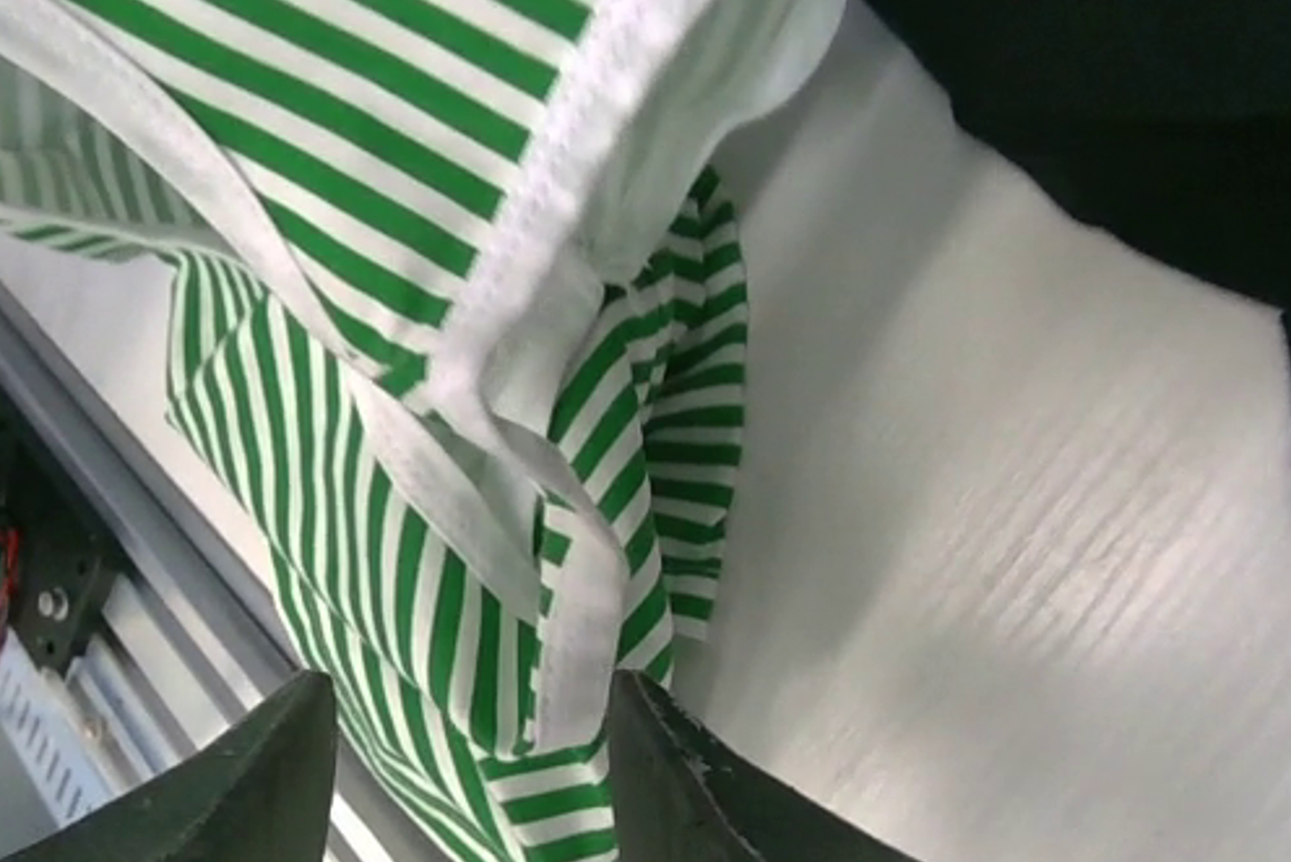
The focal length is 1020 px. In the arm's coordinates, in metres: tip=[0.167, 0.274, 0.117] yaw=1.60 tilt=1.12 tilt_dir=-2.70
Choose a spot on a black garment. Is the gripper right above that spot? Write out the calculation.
Black garment: pixel (1141, 63)
Where the gripper would land: (579, 689)
Error right in the picture ≈ 0.082 m
Error up in the picture ≈ 0.098 m
Picture right, in the arm's axes = (cos(yaw), sin(yaw)) = (cos(1.60), sin(1.60)) = (-0.029, 1.000)
Picture up, in the arm's axes = (-sin(yaw), cos(yaw)) = (-1.000, -0.029)
Move = error right × picture right + error up × picture up = 0.082 × (-0.029, 1.000) + 0.098 × (-1.000, -0.029) = (-0.100, 0.079) m
Target = tip + move = (0.167, 0.274) + (-0.100, 0.079) = (0.067, 0.353) m
Distance to move = √((-0.100)² + 0.079²) = 0.127 m
Lined up (within 0.02 m)? 0.127 ≥ 0.02, so no
